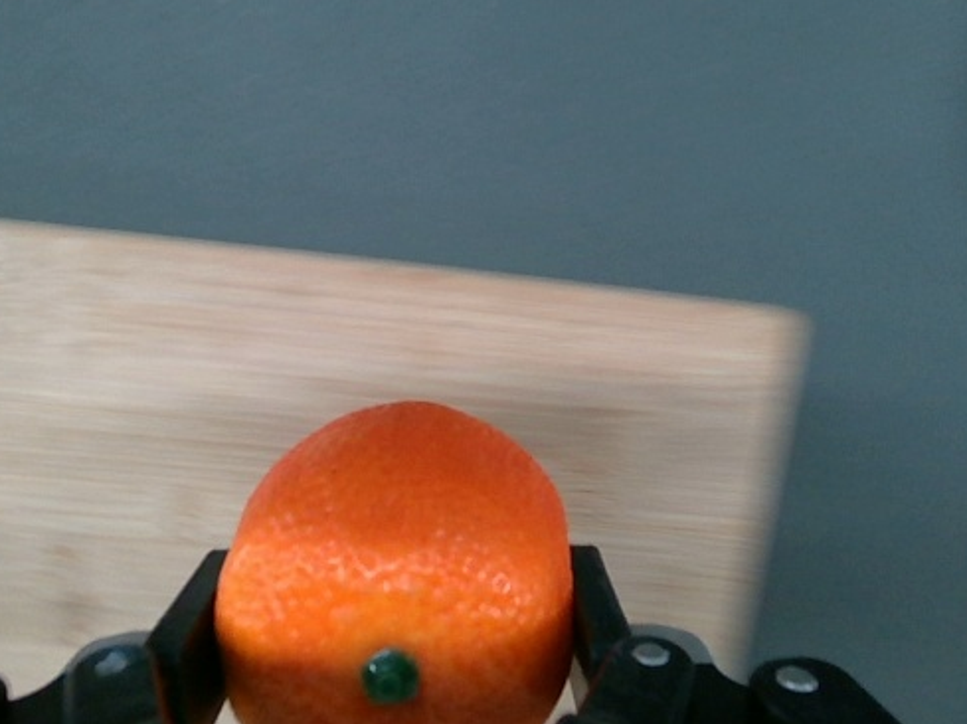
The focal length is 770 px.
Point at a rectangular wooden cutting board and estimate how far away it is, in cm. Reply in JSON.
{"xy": [54, 406], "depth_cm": 22.5}
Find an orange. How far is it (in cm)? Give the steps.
Position in the image: (392, 608)
Opposite edges: (218, 596), (570, 596)
Size in the image = 570 - 218 = 352 px
Real size ≈ 5.9 cm
Distance from the camera = focal length · real size / size in the image = 770 · 5.9 / 352 = 12.9 cm
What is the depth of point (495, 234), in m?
0.24
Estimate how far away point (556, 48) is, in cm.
22.8
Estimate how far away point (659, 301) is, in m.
0.23
